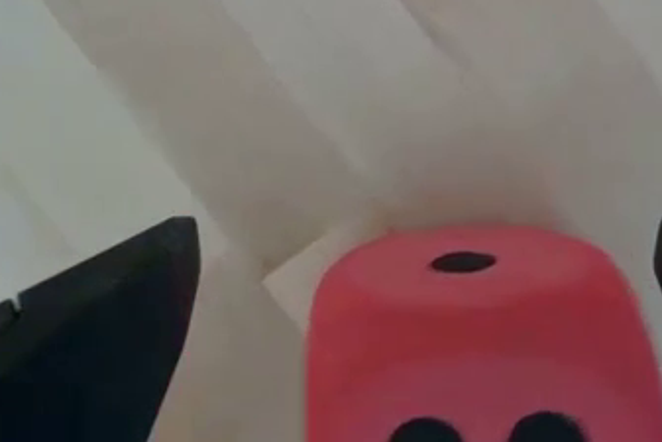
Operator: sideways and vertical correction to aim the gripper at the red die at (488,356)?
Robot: Right by 0.012m / down by 0.030m
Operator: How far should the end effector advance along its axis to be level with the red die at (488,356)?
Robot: 0.007m
